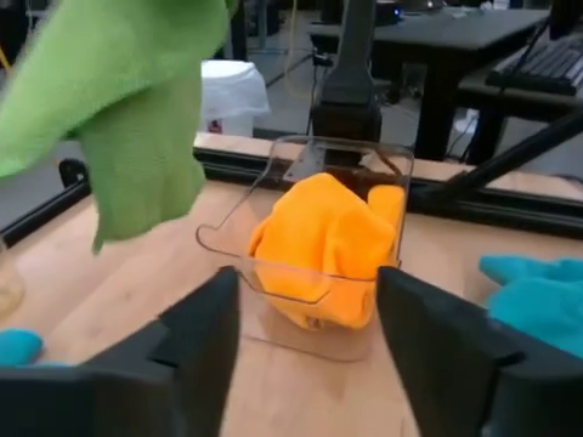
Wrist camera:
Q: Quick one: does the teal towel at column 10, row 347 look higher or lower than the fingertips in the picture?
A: Lower
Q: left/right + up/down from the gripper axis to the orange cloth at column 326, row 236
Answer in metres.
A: Right by 0.041m and down by 0.087m
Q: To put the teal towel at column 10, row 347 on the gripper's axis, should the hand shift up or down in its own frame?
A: Down
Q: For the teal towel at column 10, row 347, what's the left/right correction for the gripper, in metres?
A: Left by 0.237m
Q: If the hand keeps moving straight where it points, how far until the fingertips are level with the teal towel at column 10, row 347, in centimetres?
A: ~18.2cm
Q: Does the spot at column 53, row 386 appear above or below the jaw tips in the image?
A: Below
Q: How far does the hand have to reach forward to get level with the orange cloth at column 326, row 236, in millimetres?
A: ~258mm
